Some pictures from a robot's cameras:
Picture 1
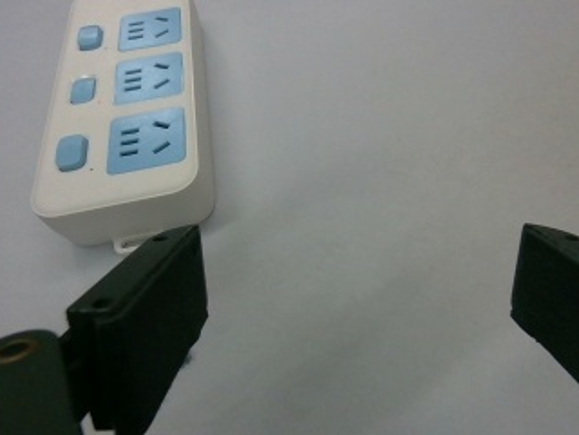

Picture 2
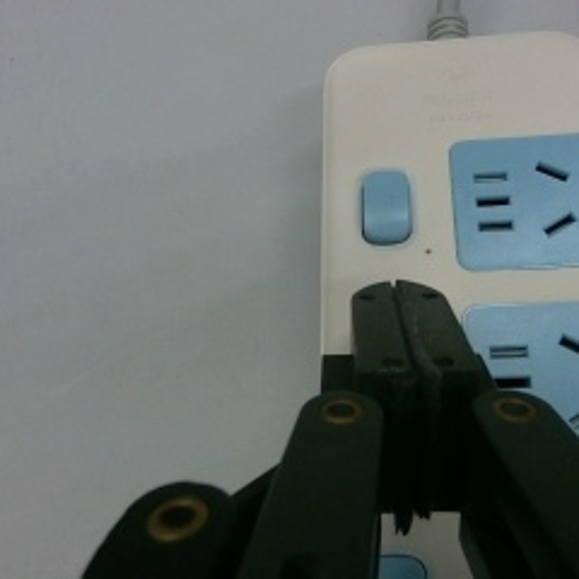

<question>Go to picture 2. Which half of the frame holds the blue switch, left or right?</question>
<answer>right</answer>
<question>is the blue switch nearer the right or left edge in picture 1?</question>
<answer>left</answer>
